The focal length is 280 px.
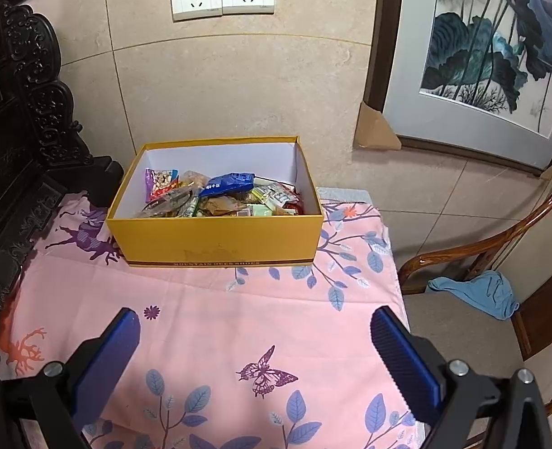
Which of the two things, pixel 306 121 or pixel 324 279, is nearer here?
pixel 324 279

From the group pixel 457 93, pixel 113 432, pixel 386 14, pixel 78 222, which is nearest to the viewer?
pixel 113 432

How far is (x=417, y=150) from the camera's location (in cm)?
55.6

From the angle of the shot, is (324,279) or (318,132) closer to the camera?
(324,279)

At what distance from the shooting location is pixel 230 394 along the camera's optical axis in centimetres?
31.4

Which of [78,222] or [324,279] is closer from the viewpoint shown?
[324,279]

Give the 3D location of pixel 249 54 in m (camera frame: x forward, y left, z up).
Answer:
(0.419, 0.042, 0.296)

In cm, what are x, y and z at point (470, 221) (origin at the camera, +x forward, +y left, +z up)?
(72.2, -61.5, 1.4)

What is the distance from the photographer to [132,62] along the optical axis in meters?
0.403

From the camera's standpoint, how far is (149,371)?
0.321 m

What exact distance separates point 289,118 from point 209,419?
52.2cm

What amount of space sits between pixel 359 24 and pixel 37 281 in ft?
2.513

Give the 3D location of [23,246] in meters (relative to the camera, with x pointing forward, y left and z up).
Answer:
(0.363, 0.476, -0.040)

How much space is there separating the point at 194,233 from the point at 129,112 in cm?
31.7

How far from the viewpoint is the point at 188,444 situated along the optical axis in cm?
25.6

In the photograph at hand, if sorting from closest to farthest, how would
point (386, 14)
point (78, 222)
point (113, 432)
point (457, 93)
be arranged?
point (113, 432) → point (386, 14) → point (457, 93) → point (78, 222)

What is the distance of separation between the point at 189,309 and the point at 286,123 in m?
0.383

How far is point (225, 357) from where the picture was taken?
0.350 meters

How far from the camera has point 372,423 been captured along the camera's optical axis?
287mm

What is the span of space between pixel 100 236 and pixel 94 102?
28.4 cm

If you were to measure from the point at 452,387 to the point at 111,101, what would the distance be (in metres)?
0.628

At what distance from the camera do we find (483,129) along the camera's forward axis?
0.469m

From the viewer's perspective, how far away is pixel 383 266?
473 mm
